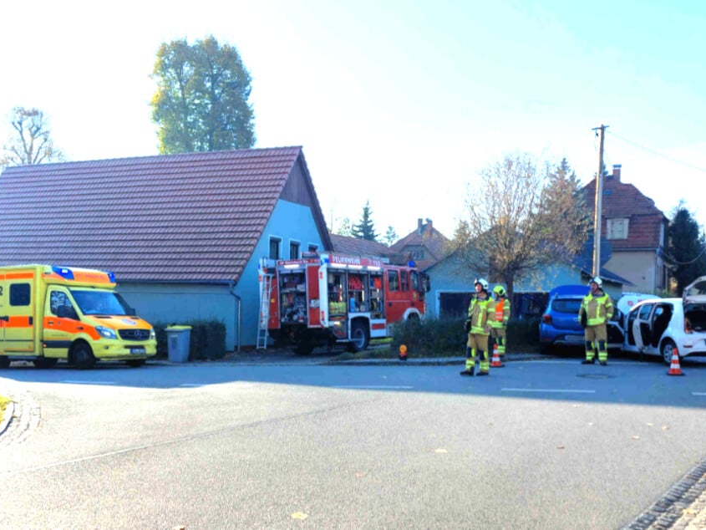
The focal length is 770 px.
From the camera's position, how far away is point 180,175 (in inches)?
1170

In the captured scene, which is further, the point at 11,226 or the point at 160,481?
the point at 11,226

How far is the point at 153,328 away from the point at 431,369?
8.75 metres

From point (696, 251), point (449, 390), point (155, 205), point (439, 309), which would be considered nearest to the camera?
point (449, 390)

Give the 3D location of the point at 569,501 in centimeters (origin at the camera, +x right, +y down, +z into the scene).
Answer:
(164, 179, 586)

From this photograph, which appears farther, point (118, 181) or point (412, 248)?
point (412, 248)

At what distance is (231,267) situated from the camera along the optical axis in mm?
23847

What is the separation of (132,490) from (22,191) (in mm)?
28819

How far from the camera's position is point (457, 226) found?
26152 mm

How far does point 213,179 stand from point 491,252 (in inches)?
415

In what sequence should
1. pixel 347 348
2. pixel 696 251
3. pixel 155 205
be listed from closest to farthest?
pixel 347 348, pixel 155 205, pixel 696 251

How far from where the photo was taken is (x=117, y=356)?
18.4m

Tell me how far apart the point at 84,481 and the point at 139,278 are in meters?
18.7

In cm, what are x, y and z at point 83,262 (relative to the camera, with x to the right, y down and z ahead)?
(-928, -10, 2655)

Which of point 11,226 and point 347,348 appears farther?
point 11,226

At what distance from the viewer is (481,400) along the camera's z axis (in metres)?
11.0

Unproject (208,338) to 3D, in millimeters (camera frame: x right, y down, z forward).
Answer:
(-4046, 2046, 21628)

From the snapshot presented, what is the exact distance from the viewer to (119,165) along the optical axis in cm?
3186

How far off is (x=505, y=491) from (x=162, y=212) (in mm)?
23383

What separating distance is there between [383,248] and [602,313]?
1672 inches

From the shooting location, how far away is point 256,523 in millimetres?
5326

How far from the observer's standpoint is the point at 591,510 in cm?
563

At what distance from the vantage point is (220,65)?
50597 mm
